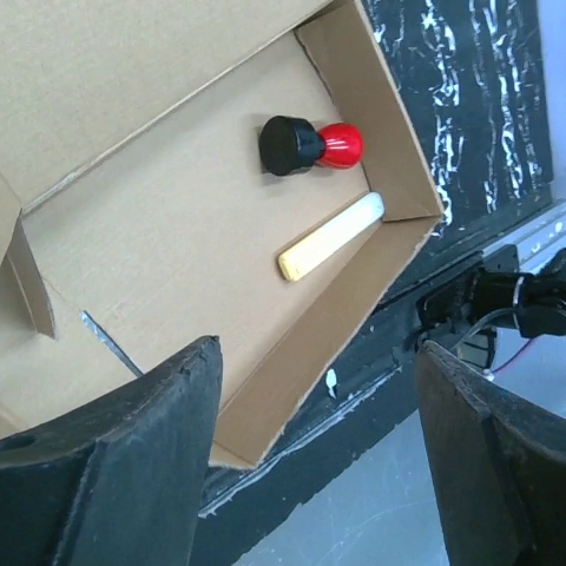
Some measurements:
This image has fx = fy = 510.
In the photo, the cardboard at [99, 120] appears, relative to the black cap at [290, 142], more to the left.
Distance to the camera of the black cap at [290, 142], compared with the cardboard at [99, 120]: farther.
